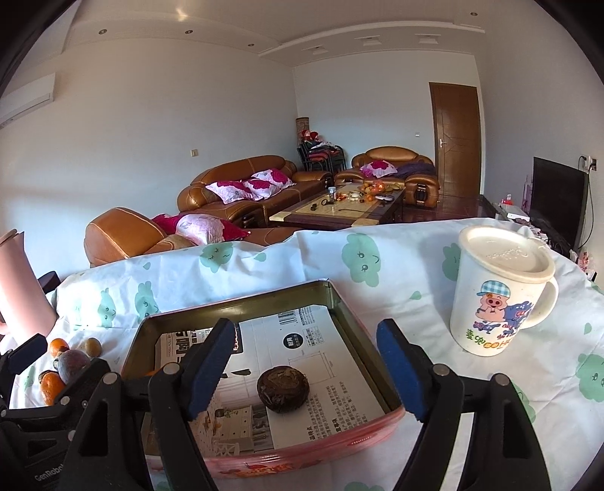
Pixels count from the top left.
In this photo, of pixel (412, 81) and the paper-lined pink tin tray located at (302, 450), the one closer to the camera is the paper-lined pink tin tray located at (302, 450).
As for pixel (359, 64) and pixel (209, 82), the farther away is pixel (359, 64).
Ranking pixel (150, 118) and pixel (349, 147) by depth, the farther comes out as pixel (349, 147).
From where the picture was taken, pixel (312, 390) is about 0.16 m away.
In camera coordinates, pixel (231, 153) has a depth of 2.92 m.
